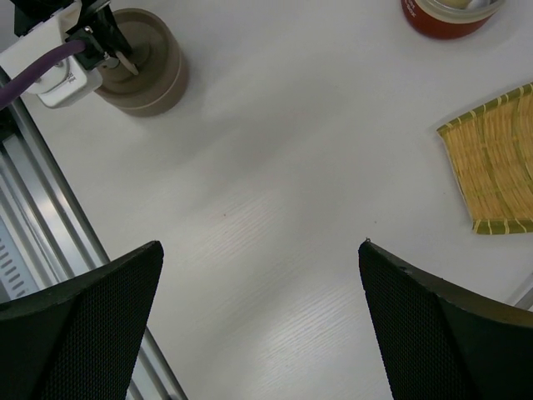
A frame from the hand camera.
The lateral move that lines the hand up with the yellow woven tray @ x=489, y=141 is 26.0 cm right.
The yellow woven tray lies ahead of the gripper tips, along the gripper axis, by 21.1 cm.
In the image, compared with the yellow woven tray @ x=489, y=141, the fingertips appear lower.
